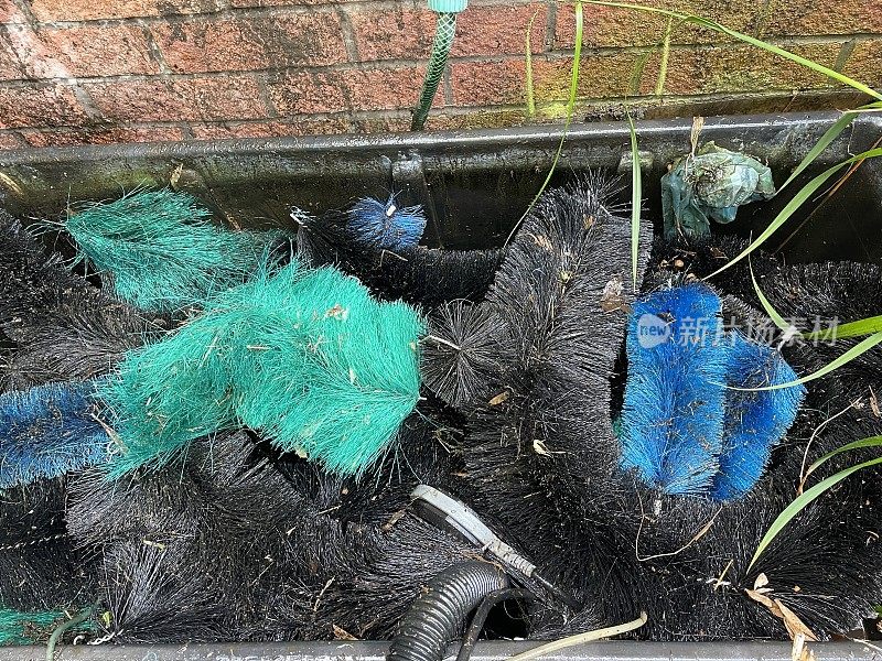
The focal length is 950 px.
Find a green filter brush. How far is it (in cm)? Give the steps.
Location: (276, 374)
Opposite edges: (106, 402), (415, 349)
Apparent size = √((415 - 106)² + (402 - 349)²) = 314 px
Real size ≈ 29.3 cm
Depth = focal length · real size / apparent size = 950 · 29.3 / 314 = 88.6 cm
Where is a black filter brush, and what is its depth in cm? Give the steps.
Location: (558, 361)
Opposite edges: (531, 550), (584, 180)
Apparent size = √((584 - 531)² + (550 - 180)²) = 374 px
Real size ≈ 33.9 cm
Depth = focal length · real size / apparent size = 950 · 33.9 / 374 = 86.1 cm
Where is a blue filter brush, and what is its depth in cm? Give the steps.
Location: (675, 390)
Opposite edges: (670, 491), (681, 286)
Apparent size = √((681 - 670)² + (491 - 286)²) = 205 px
Real size ≈ 18.6 cm
Depth = focal length · real size / apparent size = 950 · 18.6 / 205 = 86.2 cm
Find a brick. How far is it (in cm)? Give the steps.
Location: (739, 71)
Opposite edges: (644, 75), (834, 62)
Apparent size = √((834 - 644)² + (75 - 62)²) = 190 px
Real size ≈ 24.5 cm
Depth = focal length · real size / apparent size = 950 · 24.5 / 190 = 122.5 cm
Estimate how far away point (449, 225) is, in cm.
106.3
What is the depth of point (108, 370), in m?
0.925
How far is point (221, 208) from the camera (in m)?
1.040
